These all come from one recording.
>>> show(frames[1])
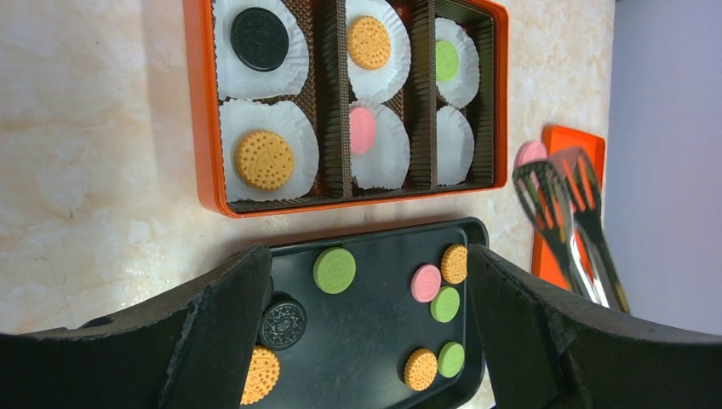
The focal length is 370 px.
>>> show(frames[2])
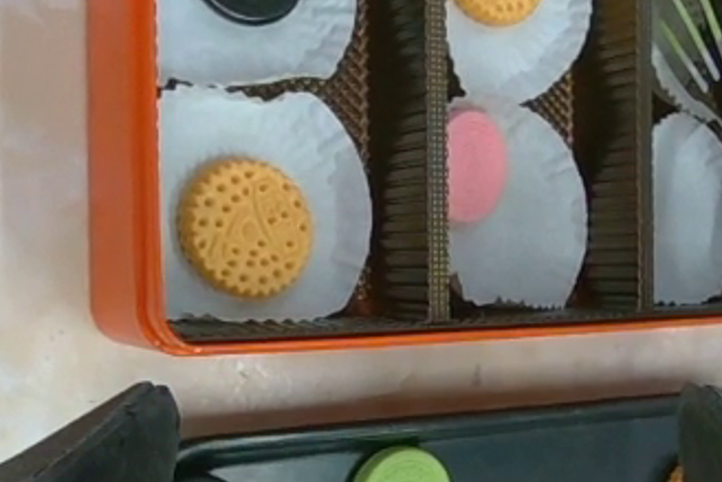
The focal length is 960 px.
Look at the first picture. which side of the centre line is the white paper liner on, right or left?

left

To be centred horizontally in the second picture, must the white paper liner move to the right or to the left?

right

